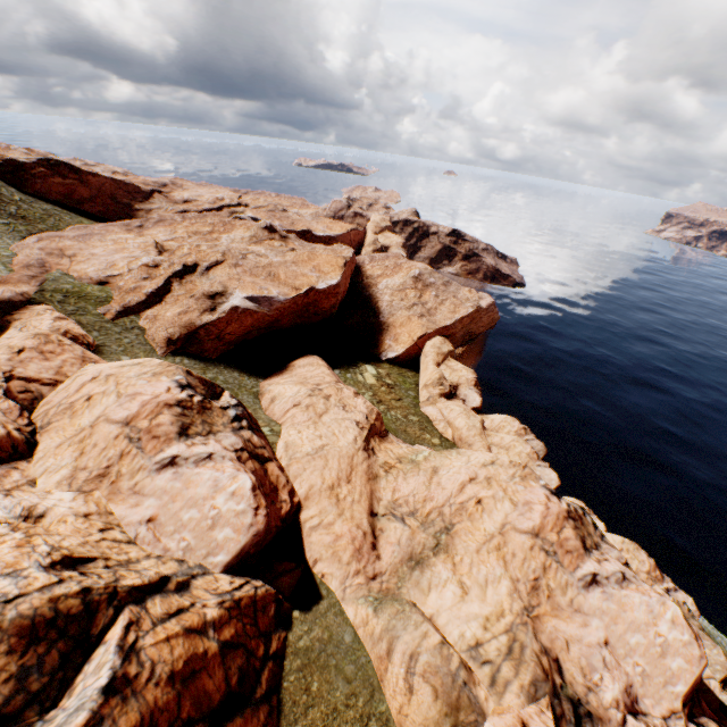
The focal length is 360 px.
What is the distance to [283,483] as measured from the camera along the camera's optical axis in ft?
76.9

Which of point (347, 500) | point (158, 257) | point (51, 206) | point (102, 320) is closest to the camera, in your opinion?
point (347, 500)

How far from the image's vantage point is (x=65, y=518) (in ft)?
55.0

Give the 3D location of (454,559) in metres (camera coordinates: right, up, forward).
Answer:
(5.61, -12.01, 22.28)

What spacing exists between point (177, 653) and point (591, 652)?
812 inches

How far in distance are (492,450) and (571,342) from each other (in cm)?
4104

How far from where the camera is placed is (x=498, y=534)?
2302 cm

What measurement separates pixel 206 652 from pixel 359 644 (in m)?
8.19

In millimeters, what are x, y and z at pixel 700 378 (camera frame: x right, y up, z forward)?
(56636, -2579, 61125)

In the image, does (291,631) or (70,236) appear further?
(70,236)

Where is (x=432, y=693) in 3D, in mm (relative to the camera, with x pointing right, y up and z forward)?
(3063, -14709, 16203)

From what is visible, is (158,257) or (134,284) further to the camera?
(158,257)

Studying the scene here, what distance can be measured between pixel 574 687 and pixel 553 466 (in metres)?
24.6

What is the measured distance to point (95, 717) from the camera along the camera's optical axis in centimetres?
965

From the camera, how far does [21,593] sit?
11.2 metres

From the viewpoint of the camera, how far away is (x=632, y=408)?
51.2 m

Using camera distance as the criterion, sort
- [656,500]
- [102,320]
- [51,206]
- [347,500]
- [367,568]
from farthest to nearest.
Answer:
[51,206] → [656,500] → [102,320] → [347,500] → [367,568]

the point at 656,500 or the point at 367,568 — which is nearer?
the point at 367,568

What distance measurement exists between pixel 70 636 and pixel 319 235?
2811 inches

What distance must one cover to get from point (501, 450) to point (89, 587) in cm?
3371

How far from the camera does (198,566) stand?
17.5 metres

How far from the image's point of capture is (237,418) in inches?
944

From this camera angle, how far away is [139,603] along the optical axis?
13.0m
